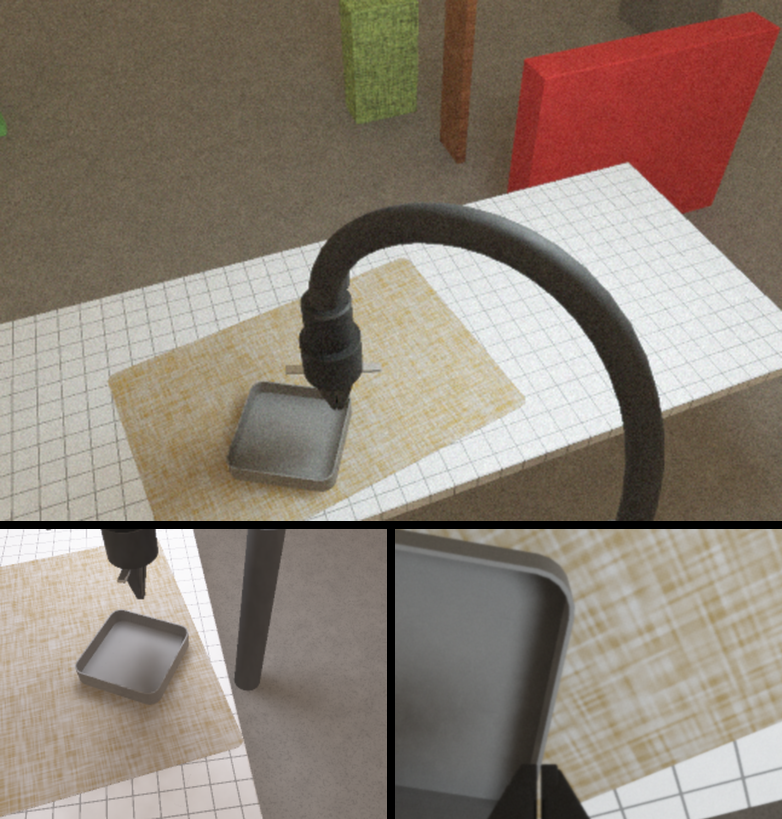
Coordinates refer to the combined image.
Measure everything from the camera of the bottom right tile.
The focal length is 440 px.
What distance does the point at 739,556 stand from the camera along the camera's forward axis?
0.727 ft

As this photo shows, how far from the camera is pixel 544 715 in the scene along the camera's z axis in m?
0.230

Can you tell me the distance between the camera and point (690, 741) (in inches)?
10.62

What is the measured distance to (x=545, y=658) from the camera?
0.764 ft

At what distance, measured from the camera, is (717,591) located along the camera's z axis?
0.229 meters

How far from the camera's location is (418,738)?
9.75 inches

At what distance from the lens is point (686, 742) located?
0.885 ft

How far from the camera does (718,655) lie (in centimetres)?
24.6

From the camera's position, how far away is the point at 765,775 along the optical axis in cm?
28.7
